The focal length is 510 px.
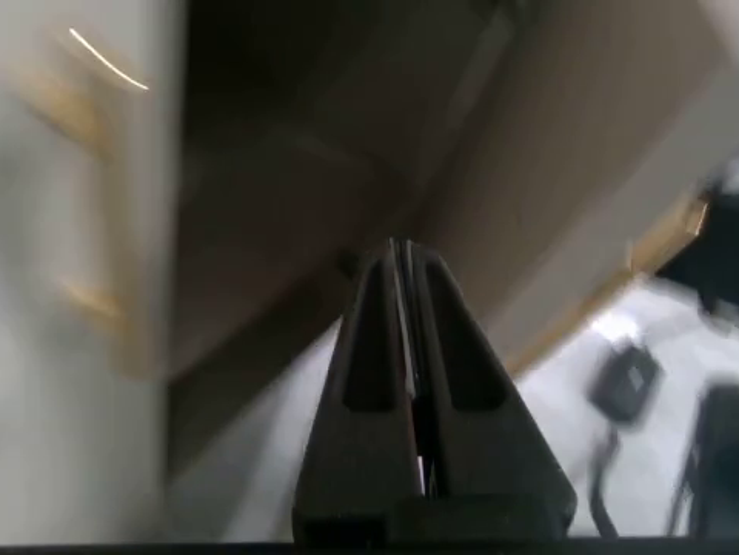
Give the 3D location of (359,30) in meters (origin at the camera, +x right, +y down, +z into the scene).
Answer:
(-0.011, -0.265, 0.542)

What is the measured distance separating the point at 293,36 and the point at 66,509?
0.528 meters

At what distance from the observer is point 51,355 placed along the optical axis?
0.726ft

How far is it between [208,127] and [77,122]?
0.448 meters

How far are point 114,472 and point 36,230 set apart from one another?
272mm

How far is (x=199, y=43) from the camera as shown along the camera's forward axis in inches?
26.38

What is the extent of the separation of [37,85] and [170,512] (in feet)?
2.195

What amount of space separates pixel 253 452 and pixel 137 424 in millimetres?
433

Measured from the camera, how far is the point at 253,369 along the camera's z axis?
0.698 meters

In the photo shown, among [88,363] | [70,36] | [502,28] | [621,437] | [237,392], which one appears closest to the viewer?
[70,36]

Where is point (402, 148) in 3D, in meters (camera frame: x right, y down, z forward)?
(0.038, -0.148, 0.582)

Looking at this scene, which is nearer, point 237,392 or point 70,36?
point 70,36

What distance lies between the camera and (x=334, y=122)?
62.3 centimetres

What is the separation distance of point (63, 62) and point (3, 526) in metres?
0.272

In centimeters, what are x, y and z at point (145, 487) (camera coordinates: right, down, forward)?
(-20.9, 19.6, 46.2)

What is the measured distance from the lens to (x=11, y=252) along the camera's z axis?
0.554ft

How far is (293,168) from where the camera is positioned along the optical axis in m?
0.582

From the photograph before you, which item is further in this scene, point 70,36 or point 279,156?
point 279,156

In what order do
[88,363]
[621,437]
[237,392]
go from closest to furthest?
[88,363], [237,392], [621,437]

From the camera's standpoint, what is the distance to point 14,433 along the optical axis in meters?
0.234

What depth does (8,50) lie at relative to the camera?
5.11 inches

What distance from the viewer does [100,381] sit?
0.896ft

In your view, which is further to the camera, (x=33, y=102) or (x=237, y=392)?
(x=237, y=392)
